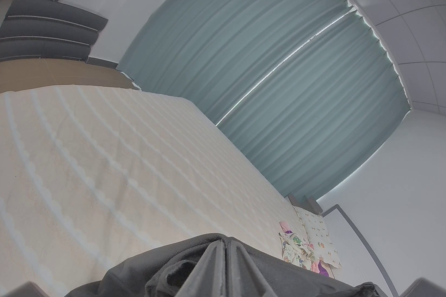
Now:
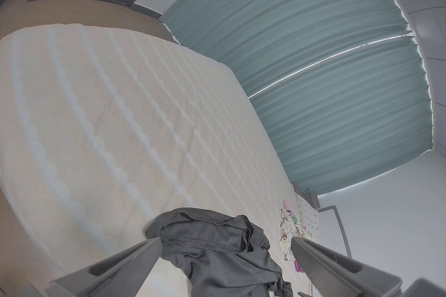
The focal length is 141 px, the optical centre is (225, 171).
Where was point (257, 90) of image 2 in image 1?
[223, 114]
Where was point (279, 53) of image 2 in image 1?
[235, 72]
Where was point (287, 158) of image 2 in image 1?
[273, 173]
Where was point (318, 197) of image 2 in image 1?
[318, 201]
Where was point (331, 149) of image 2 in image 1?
[314, 149]
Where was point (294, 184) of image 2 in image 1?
[289, 197]
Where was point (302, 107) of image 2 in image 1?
[272, 117]
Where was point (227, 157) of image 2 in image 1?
[184, 199]
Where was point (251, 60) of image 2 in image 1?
[210, 86]
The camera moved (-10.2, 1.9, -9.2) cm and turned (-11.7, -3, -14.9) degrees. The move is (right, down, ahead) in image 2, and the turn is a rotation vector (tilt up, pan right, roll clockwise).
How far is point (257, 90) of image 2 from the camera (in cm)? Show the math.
Match in image 1: (223, 114)
Lens distortion: too large to triangulate
Depth ≈ 144.8 cm
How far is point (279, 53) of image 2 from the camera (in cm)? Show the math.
Match in image 1: (235, 72)
Lens distortion: too large to triangulate
Depth ≈ 116.2 cm
